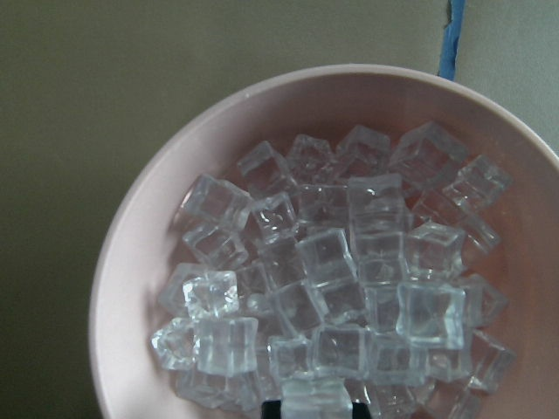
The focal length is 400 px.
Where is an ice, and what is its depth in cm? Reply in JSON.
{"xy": [431, 307], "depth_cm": 17.1}
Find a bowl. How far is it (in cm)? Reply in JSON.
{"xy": [319, 102], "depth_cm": 17.0}
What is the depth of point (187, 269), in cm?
20.2
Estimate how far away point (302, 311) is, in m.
0.187
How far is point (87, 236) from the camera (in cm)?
24.6
